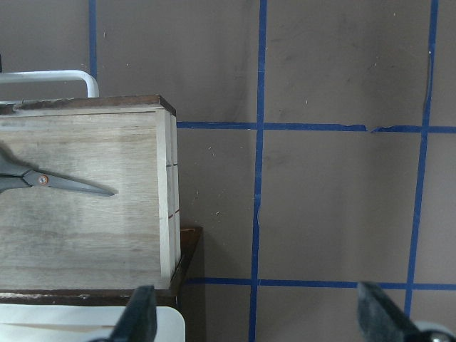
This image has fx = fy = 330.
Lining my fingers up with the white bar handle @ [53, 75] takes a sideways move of 19.6 cm left.
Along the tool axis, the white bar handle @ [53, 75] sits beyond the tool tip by 19.3 cm.
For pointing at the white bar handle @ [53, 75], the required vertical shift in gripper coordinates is up.
